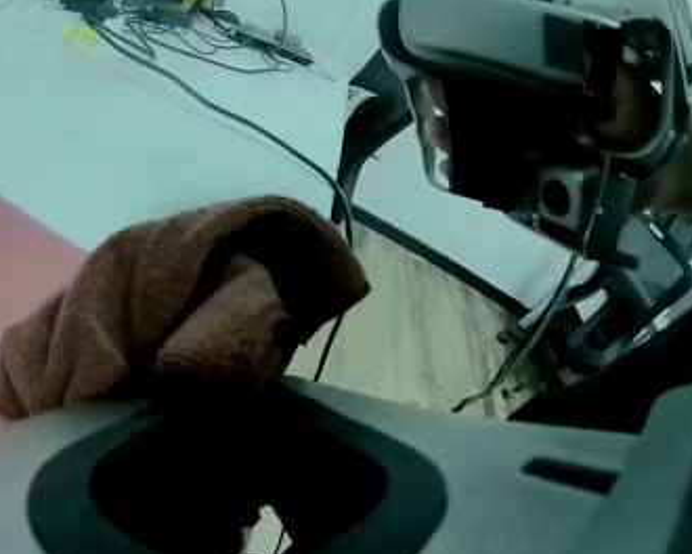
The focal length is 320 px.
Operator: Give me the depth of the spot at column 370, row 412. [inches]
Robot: The spot at column 370, row 412 sits about 3.4 inches away.
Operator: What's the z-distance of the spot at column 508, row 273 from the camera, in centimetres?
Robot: The spot at column 508, row 273 sits about 236.9 centimetres away.
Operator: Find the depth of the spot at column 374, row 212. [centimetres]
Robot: It's roughly 195.9 centimetres from the lens.
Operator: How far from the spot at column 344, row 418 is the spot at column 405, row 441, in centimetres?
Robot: Just about 1.7 centimetres.
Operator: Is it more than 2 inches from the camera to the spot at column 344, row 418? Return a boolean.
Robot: True
